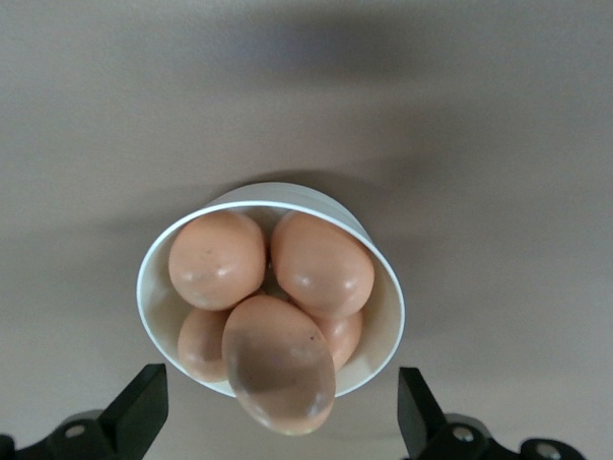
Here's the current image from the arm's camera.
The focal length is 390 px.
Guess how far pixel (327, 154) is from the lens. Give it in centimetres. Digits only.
18.2
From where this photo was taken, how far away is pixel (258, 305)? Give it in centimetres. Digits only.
16.2
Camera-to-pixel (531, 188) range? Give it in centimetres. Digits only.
18.5
